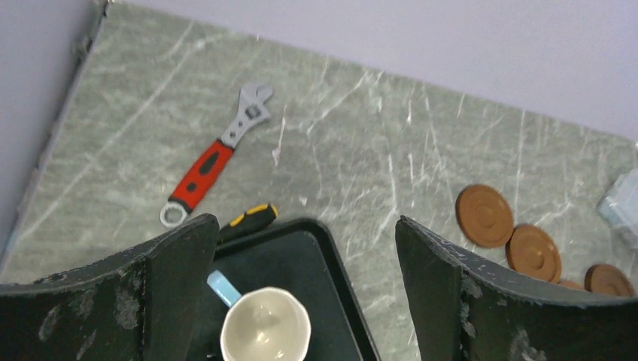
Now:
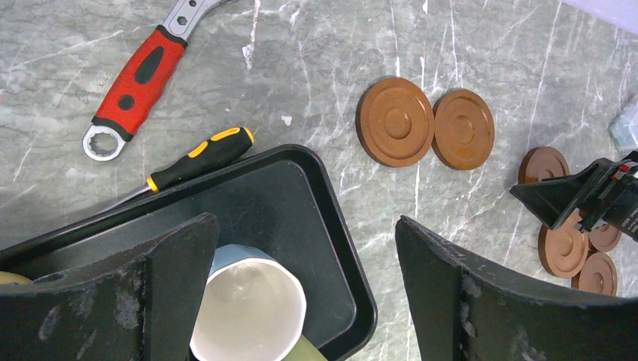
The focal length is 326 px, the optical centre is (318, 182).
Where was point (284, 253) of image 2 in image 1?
hidden
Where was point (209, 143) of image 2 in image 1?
[245, 215]
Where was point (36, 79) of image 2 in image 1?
[138, 173]
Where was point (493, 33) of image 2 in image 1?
[468, 135]
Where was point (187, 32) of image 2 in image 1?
[235, 142]
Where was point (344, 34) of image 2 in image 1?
[347, 140]
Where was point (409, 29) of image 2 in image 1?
[397, 135]
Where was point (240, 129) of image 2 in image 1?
[268, 206]
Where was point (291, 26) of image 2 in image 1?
[307, 136]
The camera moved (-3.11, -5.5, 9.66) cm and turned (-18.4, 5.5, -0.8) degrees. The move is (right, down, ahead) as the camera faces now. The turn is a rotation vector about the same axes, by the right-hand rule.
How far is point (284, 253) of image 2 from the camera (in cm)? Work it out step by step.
Same point in image 1: hidden, so can't triangulate
Depth by eye ≈ 35.2 cm
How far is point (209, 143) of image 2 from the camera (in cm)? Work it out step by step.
Same point in image 1: (245, 215)
Lens distortion: small
With the camera's turn undone = (245, 215) rotated by (18.4, -5.5, 0.8) degrees = (209, 107)
Disparity in y = 107 - 143 = -36 px
Pixels from centre = 107 - 182 = -75 px
Depth = (focal length × move down - pixels from centre × move ahead) / disparity = (326 × (-5.5) - (-75) × 9.66) / (-36) = (-1793 - (-724.5)) / (-36) = -1068.5 / (-36) = 29.7 cm
